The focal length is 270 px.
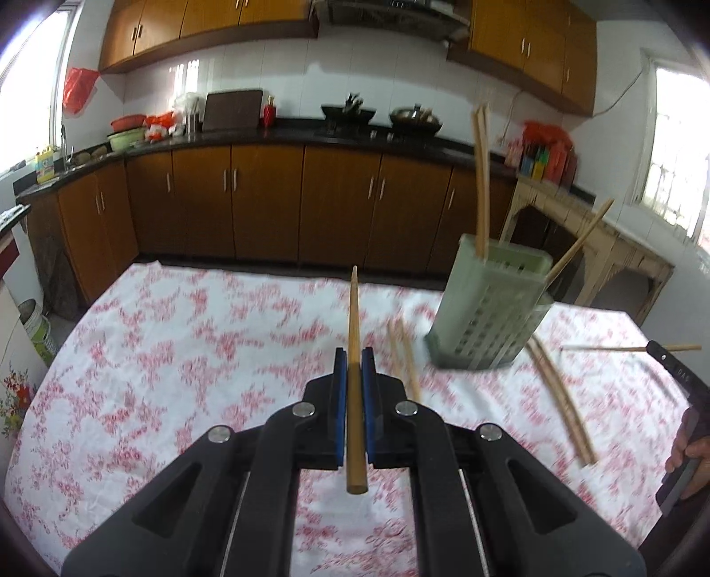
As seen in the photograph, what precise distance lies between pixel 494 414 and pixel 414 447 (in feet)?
0.82

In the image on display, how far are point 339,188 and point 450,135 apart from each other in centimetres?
99.7

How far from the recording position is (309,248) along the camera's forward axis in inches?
58.95

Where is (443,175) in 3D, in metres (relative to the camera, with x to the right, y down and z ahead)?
(0.462, -0.588, 1.266)

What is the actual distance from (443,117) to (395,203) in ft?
2.83

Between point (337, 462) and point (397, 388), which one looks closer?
point (337, 462)

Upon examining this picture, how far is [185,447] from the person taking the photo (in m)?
0.18

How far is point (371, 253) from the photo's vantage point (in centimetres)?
153.1

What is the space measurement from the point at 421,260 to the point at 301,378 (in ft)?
4.61

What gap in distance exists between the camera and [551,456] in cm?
19.9

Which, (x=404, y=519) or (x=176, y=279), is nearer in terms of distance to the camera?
(x=404, y=519)

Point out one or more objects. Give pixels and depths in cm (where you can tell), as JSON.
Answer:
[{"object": "green perforated utensil holder", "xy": [488, 311], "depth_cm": 25.0}, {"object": "long wooden chopstick", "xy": [354, 320]}]

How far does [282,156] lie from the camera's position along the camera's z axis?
46.60 inches

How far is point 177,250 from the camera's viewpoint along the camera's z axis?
4.709 feet

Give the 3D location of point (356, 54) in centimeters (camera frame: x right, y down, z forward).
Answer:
(1.8, -152.8, 128.4)

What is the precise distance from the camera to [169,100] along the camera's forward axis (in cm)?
130.1

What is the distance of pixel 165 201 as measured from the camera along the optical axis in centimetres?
124.1

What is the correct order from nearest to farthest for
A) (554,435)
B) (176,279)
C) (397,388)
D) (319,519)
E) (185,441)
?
1. (397,388)
2. (319,519)
3. (185,441)
4. (554,435)
5. (176,279)
